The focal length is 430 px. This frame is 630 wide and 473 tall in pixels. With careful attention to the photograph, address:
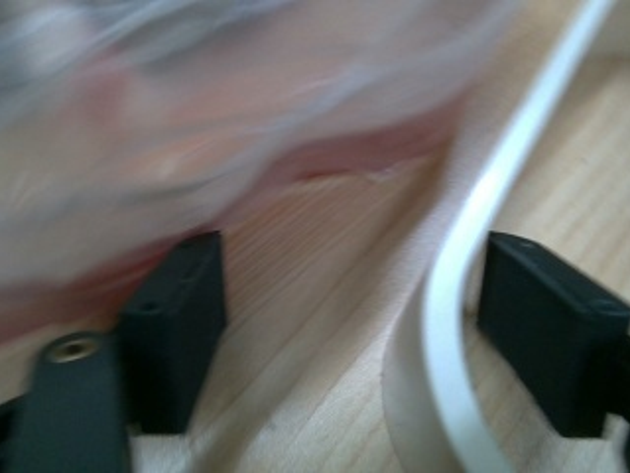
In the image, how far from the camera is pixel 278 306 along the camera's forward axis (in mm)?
111

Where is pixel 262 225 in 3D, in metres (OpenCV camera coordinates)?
(-0.015, -0.003, 0.121)

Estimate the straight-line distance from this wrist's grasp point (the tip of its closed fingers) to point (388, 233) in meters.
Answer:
0.016

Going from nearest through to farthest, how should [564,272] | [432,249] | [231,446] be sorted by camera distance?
[564,272]
[231,446]
[432,249]

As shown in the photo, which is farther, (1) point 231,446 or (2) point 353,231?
(2) point 353,231

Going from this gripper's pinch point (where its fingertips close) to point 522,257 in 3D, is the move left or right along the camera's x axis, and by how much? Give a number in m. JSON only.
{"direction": "right", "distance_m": 0.029}

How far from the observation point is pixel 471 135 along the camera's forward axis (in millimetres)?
133

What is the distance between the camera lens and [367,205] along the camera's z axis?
12.6 centimetres

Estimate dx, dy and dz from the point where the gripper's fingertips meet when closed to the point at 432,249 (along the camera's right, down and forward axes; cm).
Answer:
(2.2, -0.3, 0.4)

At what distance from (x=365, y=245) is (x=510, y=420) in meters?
0.055

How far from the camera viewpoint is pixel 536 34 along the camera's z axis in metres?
0.164

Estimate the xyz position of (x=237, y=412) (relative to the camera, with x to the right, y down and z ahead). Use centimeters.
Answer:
(-1.8, 4.1, 9.8)

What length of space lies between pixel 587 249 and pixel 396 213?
53mm

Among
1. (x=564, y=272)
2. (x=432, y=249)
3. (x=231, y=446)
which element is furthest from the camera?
(x=432, y=249)

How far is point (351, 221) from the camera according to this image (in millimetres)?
123

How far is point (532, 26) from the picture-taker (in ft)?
0.548

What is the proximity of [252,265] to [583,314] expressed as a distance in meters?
0.078

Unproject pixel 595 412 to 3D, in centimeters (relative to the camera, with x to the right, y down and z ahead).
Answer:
(4.4, 2.8, 6.7)

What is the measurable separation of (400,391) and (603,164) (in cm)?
10.2

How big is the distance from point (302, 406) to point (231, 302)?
32 mm

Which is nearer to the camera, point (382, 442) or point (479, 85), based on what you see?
point (382, 442)

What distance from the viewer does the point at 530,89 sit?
0.148 m

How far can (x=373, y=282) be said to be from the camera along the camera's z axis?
4.48 inches

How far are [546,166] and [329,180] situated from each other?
0.069 m

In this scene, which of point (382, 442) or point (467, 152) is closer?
point (382, 442)

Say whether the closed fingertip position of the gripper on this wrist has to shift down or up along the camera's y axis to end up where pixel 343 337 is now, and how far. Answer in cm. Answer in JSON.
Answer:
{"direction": "down", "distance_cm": 1.9}

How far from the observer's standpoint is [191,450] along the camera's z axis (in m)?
0.094
